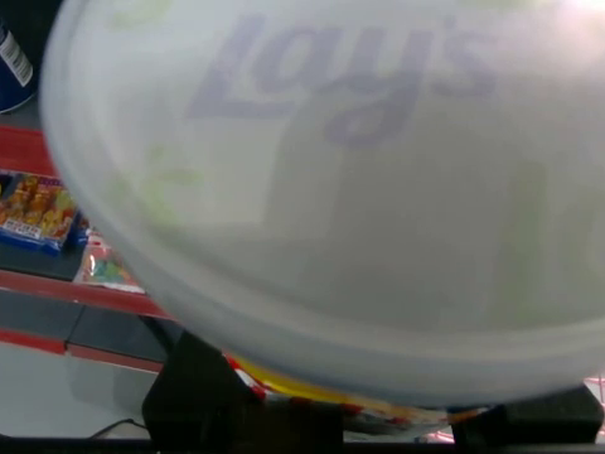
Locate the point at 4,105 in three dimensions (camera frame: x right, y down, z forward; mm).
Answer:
(-229, -94, 323)

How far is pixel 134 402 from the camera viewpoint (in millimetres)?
1067

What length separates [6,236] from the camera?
74.3cm

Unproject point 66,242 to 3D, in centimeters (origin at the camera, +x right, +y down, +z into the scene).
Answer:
(-42.1, 2.8, 74.7)

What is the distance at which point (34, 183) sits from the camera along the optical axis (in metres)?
0.79

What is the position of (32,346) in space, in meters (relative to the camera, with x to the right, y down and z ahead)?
(-0.722, 0.319, 1.120)

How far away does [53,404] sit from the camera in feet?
3.53

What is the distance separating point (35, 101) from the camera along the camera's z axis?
337 mm

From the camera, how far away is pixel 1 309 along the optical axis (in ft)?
3.71

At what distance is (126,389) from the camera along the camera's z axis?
1074 mm

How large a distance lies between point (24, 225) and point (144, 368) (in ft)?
1.66

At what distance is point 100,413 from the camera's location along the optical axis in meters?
1.06

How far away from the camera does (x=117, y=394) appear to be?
3.521 feet
